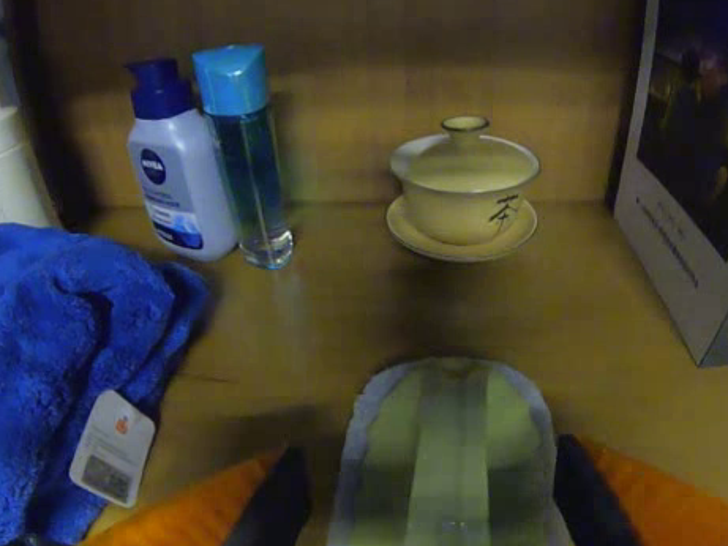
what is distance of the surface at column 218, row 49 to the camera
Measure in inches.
The depth is 9.7 in.

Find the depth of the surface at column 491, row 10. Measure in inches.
Around 11.3 in.

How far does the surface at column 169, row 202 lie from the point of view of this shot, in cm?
Roughly 31.1 cm.

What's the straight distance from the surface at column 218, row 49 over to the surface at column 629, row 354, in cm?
Roughly 28.0 cm in a straight line.

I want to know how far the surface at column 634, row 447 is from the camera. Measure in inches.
Somewhere near 7.3 in.

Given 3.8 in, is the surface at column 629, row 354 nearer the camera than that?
No.

